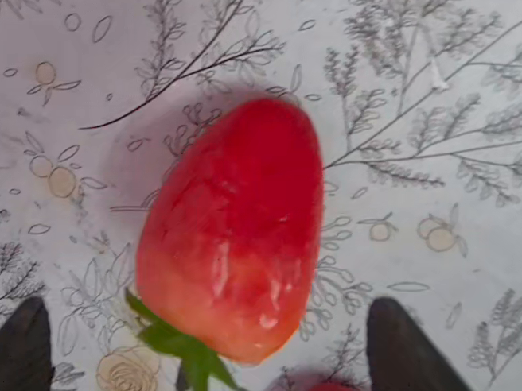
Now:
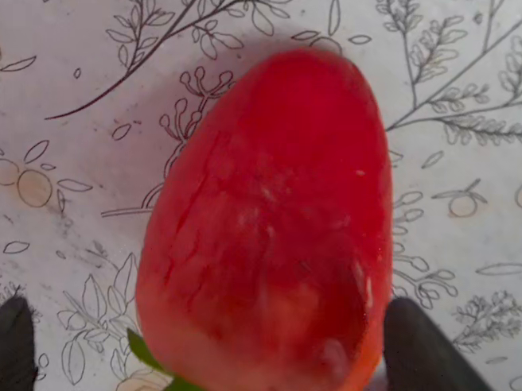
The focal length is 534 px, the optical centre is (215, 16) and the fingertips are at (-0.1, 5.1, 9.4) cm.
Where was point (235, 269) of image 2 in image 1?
[208, 237]
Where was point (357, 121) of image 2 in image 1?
[305, 154]
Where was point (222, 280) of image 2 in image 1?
[198, 247]
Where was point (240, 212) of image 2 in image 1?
[216, 202]
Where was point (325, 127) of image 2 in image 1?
[282, 154]
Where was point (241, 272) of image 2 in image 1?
[211, 240]
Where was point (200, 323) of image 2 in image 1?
[180, 279]
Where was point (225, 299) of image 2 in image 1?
[199, 262]
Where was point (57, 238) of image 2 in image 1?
[73, 225]
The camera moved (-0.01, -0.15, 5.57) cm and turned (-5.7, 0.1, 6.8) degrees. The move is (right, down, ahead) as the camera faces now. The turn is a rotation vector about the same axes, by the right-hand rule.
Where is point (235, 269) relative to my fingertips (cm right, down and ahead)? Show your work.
In image 1: (208, 237)
Lens distortion: small
Without the rotation = (208, 237) rotated by (5.7, -0.1, -6.8) degrees = (230, 177)
Shift in y = 177 − 269 = -92 px
Pixels from centre = 177 − 16 = 161 px
Depth = (focal length × move down − pixels from centre × move ahead) / shift = (534 × (-0.15) − 161 × 5.57) / (-92) = (-80.1 − 896.77) / (-92) = -976.87 / (-92) = 10.6 cm
Right of the camera ≈ 0.4 cm
Down from the camera ≈ 4.7 cm
From the fingertips = (right, down, depth) − fingertips = (0.4, 4.7, 10.6) − (-0.1, 5.1, 9.4) = (0.5, -0.4, 1.2) cm
Between the fingers? maybe
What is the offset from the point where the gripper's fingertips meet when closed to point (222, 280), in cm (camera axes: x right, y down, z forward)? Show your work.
In image 1: (198, 247)
Lens distortion: small
Without the rotation = (198, 247) rotated by (5.7, -0.1, -6.8) degrees = (221, 187)
Shift in y = 187 − 280 = -93 px
Pixels from centre = 187 − 16 = 171 px
Depth = (focal length × move down − pixels from centre × move ahead) / shift = (534 × (-0.15) − 171 × 5.57) / (-93) = (-80.1 − 952.47) / (-93) = -1032.57 / (-93) = 11.1 cm
Right of the camera ≈ 0.1 cm
Down from the camera ≈ 5.1 cm
From the fingertips = (right, down, depth) − fingertips = (0.1, 5.1, 11.1) − (-0.1, 5.1, 9.4) = (0.2, 0.0, 1.7) cm
Between the fingers? maybe
